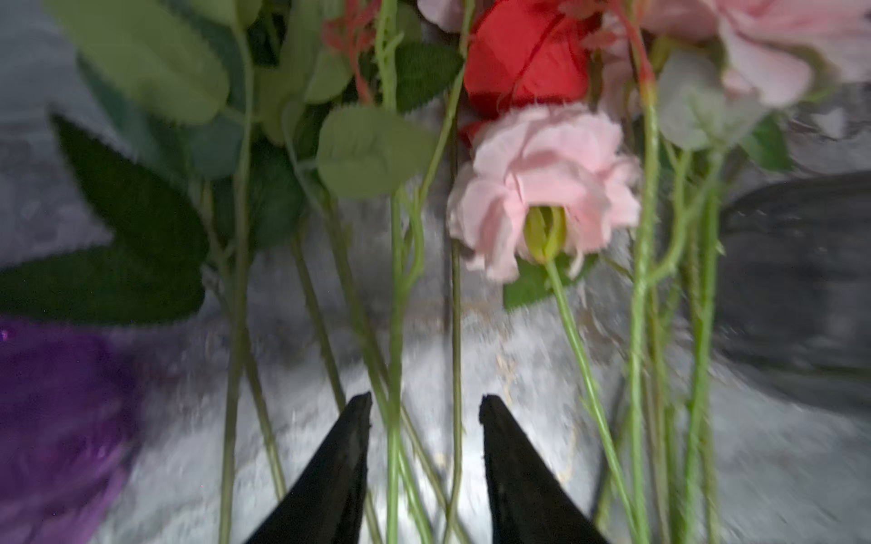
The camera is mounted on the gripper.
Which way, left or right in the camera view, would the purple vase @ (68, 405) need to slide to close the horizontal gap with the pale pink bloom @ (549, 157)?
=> right
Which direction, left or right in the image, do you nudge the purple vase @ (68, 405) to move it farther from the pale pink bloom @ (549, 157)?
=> left
